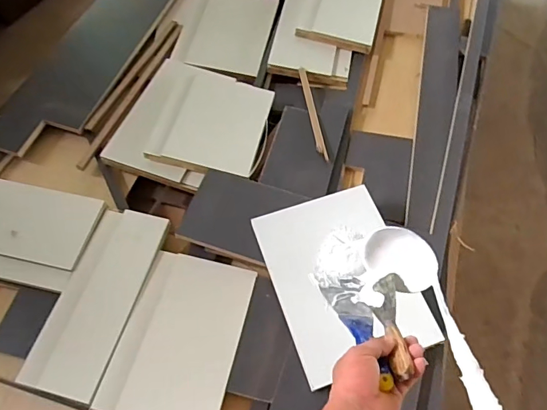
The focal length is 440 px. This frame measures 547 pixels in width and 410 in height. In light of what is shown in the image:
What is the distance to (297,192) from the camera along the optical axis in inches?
40.97

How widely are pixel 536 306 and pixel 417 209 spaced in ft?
2.303

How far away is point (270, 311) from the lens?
2.878 ft

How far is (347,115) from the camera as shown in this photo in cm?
119.3

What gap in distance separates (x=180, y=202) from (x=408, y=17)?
89.7 centimetres

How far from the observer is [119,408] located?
2.607ft

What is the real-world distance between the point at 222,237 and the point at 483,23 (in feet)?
3.328

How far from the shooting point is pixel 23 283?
0.919 m

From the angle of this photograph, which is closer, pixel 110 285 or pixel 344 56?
pixel 110 285

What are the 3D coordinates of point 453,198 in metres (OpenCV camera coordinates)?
(0.411, -0.015, 1.012)

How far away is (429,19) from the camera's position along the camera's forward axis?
4.388 ft

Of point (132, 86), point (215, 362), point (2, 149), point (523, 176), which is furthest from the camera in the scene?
point (523, 176)

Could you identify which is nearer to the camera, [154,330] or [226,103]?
[154,330]

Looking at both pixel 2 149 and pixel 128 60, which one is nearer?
pixel 2 149

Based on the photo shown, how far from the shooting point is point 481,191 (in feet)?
5.539

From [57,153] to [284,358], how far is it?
30.39 inches

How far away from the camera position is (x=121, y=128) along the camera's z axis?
1.164 meters

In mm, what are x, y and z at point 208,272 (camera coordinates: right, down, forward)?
(-139, 145, 945)

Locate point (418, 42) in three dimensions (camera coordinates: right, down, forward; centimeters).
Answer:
(43.0, -48.2, 131.6)

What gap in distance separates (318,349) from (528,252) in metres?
1.067

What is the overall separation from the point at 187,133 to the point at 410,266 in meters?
0.697

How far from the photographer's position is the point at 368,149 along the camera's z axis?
1.132m

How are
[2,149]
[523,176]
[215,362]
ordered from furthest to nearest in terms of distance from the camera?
[523,176] → [2,149] → [215,362]
